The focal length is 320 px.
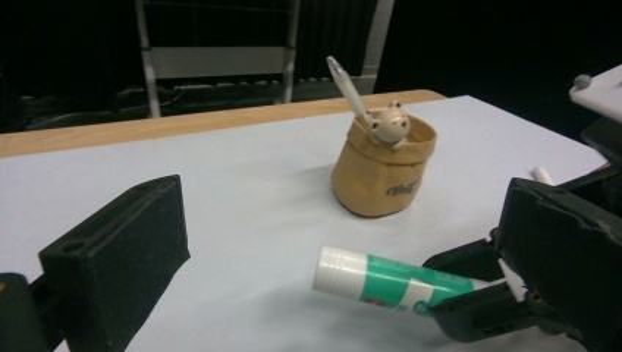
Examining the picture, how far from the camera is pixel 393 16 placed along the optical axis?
1.427 m

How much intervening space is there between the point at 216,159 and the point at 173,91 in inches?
73.93

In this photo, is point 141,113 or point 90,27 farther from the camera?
point 141,113

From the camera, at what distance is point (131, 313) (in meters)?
0.066

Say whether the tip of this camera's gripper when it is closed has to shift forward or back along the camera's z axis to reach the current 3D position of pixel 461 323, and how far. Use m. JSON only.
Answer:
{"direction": "forward", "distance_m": 0.036}

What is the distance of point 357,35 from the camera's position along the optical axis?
2484 mm

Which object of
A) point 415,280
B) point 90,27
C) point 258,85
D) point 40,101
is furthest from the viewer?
point 258,85

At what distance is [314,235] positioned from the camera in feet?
0.874

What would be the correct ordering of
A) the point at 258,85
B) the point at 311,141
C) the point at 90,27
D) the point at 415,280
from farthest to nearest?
the point at 258,85 → the point at 90,27 → the point at 311,141 → the point at 415,280

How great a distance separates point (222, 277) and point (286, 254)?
5.1cm

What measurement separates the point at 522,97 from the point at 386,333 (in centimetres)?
113.4

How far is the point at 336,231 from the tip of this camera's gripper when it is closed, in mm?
166

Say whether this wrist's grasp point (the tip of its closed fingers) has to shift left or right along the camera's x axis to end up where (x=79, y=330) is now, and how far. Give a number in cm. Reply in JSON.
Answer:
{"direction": "left", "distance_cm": 5.2}

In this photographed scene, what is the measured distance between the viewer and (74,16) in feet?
4.244

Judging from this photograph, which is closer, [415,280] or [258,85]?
[415,280]

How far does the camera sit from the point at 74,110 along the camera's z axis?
1622mm

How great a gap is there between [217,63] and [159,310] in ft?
5.490

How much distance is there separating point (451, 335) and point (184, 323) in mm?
150

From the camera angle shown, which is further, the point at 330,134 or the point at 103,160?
the point at 330,134

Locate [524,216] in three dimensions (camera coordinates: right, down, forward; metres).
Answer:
(0.052, 0.010, 0.077)

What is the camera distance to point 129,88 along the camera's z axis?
180.2 cm

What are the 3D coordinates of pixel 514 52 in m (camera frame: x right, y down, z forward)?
(0.676, -0.415, 1.051)

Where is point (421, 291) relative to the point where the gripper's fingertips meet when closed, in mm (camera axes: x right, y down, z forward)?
(46, 50, 46)

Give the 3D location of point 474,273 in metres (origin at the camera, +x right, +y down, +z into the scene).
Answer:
(0.091, 0.054, 0.177)

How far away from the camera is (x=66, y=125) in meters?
1.525

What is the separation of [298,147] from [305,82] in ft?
7.280

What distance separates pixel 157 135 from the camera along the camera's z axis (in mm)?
399
